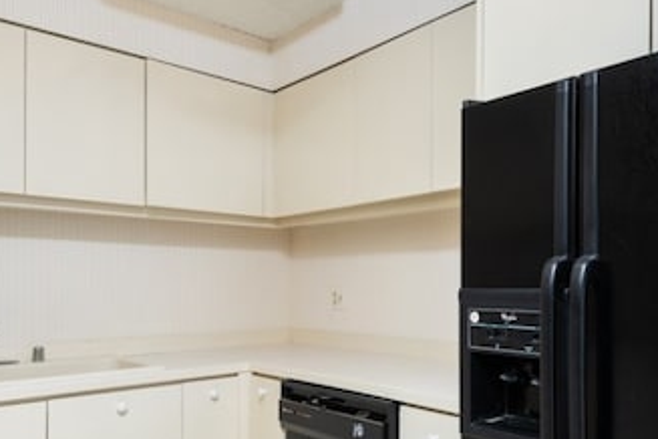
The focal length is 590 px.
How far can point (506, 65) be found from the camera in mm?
1481

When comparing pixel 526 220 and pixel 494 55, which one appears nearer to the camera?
pixel 526 220

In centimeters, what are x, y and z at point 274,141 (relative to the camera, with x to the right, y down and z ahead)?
(-25, -36, 293)

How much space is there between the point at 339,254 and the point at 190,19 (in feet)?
4.04

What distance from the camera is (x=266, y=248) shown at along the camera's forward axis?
10.4 feet

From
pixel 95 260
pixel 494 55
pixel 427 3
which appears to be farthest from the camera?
pixel 95 260

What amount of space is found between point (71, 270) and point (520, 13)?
2.06 metres

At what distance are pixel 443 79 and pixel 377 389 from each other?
1.09 m

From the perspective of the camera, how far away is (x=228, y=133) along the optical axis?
2791 mm

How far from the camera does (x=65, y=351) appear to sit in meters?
2.52

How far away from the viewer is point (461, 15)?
6.73 feet

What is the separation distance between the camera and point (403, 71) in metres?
2.24

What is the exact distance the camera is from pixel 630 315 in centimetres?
96

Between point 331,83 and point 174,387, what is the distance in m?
1.40

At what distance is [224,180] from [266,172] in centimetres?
24

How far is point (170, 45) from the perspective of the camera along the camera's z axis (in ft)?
8.72

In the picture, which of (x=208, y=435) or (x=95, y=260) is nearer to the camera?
(x=208, y=435)

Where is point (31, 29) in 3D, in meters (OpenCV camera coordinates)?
(-1.07, -0.68, 2.33)

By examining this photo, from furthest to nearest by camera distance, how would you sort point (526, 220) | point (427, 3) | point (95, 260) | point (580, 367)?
point (95, 260), point (427, 3), point (526, 220), point (580, 367)

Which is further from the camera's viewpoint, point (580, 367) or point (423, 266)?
point (423, 266)

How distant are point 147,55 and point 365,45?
35.6 inches

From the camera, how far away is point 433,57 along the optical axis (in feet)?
6.99

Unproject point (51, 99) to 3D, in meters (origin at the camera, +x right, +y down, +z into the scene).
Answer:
(-1.02, -0.43, 2.34)
